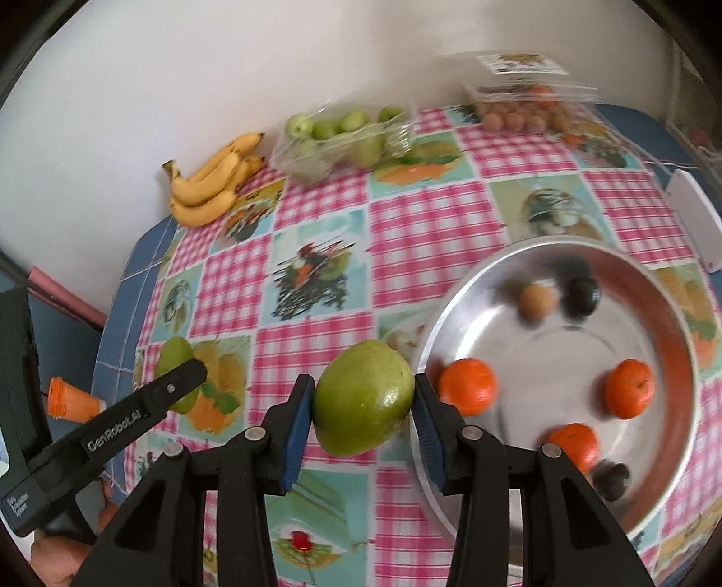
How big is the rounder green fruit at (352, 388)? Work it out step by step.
Real size ≈ 3.9 cm
Endpoints: (332, 360), (388, 438)
Size in pixels = √((388 - 332)² + (438 - 360)²) = 96 px
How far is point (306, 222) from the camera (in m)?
0.305
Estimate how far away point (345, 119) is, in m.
0.319
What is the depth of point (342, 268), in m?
0.262
